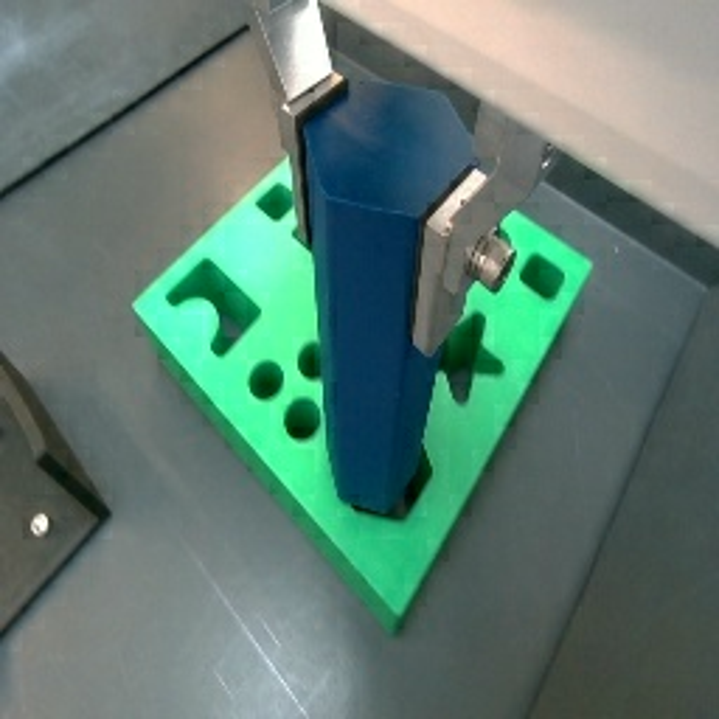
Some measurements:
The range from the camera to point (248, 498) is 11.4 inches.
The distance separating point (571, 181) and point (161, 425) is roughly 15.0 inches.
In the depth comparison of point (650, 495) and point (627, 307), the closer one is point (650, 495).
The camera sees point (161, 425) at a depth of 12.3 inches.
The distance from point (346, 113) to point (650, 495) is 10.2 inches.
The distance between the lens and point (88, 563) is 10.8 inches.
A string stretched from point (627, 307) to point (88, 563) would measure 16.5 inches.
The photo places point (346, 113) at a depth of 5.3 inches.
